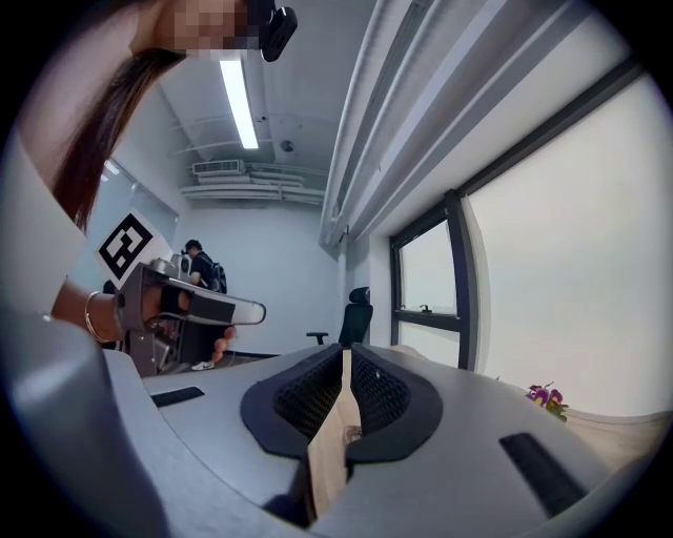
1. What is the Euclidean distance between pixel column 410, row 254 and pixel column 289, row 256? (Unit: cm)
approx 191.4 cm
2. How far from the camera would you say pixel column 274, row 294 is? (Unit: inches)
Close to 95.9 in.
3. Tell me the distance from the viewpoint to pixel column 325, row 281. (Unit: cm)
Approximately 262.8 cm.
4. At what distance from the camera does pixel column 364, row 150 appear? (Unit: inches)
36.1 in.
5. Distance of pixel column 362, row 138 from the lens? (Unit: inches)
Roughly 66.7 in.
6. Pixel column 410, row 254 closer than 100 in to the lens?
yes
